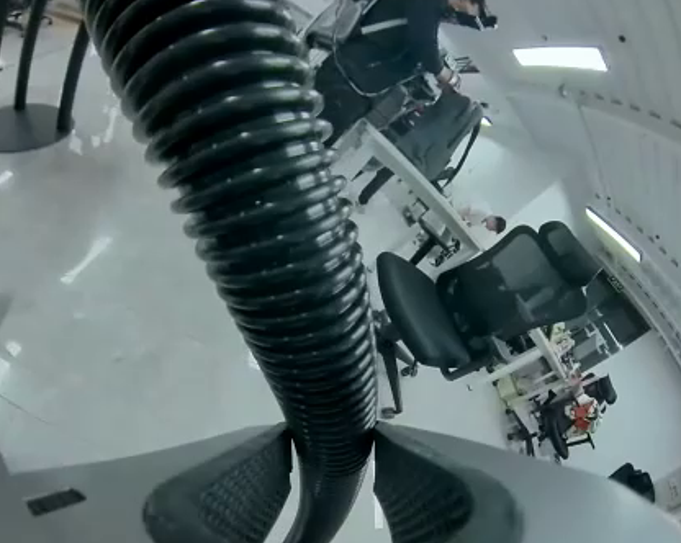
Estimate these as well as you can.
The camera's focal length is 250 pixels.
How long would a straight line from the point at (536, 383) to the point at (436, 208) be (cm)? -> 267.9 centimetres
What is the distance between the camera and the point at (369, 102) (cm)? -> 103.2 centimetres
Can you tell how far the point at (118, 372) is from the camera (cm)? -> 49.2 centimetres
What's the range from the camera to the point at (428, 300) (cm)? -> 103.2 centimetres
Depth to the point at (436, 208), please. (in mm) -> 1058 millimetres
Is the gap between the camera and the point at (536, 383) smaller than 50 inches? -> no
